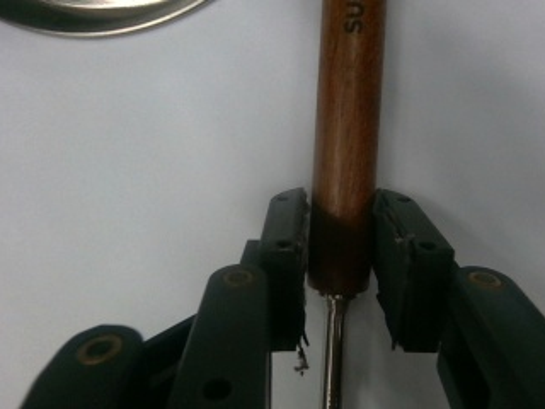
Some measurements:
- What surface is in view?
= A plain white surface
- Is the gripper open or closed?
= It is closed around a brown wooden handle.
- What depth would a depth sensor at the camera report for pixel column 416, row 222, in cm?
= 7.8
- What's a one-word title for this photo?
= Grasp
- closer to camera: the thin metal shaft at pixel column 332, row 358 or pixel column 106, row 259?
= thin metal shaft at pixel column 332, row 358
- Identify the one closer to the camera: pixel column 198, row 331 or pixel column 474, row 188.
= pixel column 198, row 331
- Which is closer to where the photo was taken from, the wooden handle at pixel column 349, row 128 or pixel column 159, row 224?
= wooden handle at pixel column 349, row 128
